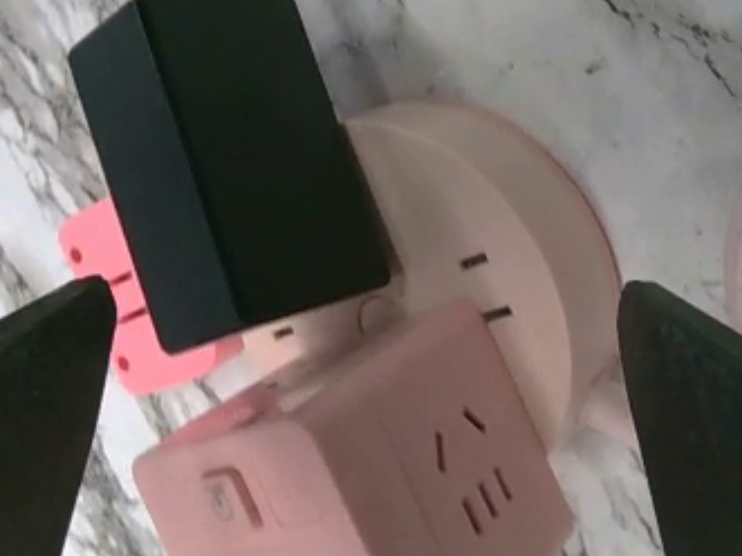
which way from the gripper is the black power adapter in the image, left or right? Left
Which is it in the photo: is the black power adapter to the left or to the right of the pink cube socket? Left
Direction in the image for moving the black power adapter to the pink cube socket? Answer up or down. Down
